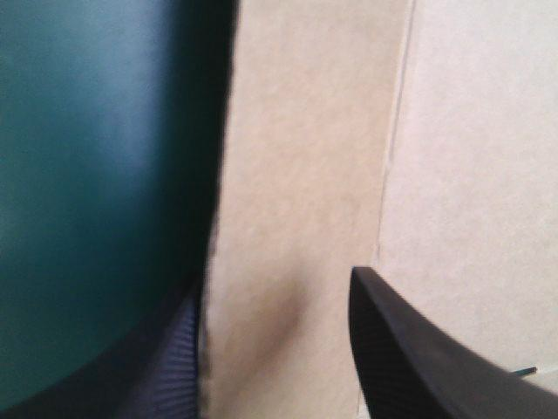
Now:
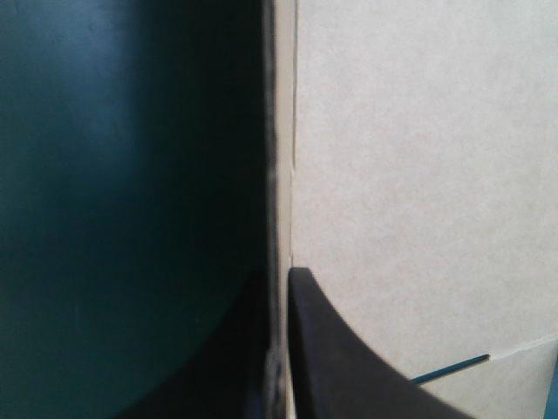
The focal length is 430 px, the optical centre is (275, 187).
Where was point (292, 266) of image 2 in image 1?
[360, 267]
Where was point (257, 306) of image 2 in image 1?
on the gripper
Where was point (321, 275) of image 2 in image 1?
[383, 278]
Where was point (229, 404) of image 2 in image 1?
on the gripper
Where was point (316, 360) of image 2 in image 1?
on the gripper
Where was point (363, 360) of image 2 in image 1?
on the gripper
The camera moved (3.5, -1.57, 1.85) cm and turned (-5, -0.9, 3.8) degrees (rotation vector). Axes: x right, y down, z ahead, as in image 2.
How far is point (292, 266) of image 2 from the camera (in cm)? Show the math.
Same point in image 1: (360, 267)
Lens distortion: small
Without the rotation = (360, 267) rotated by (5, 0.9, -3.8) degrees = (370, 223)
Disparity in x = 370 − 292 = 78 px
Pixels from centre = 370 − 275 = 95 px
Depth = (focal length × move right − pixels from centre × move ahead) ÷ disparity = (430 × 3.5 − 95 × 1.85) ÷ 78 = (1505 − 175.75) ÷ 78 = 1329.25 ÷ 78 = 17.0 cm
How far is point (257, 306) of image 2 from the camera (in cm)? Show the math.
Same point in image 1: it moves with the camera, so can't triangulate
Depth ≈ 9.3 cm
